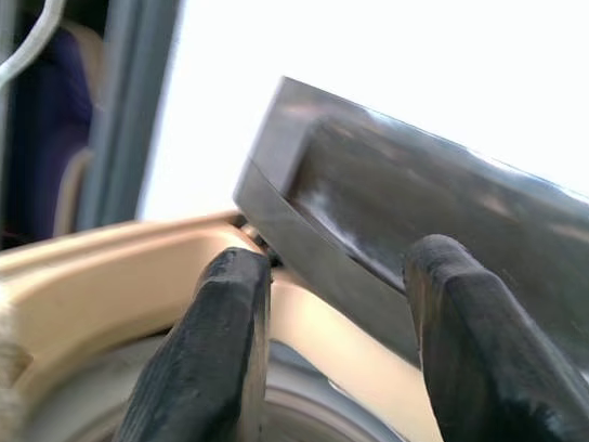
depth at pixel (237,294): 7.1cm
depth at pixel (337,133): 39.4cm
depth at pixel (128,259): 35.4cm
depth at pixel (310,245): 40.2cm
depth at pixel (36,360): 29.2cm
depth at pixel (432,291): 8.1cm
pixel (337,133) to pixel (83,252) dist: 23.0cm
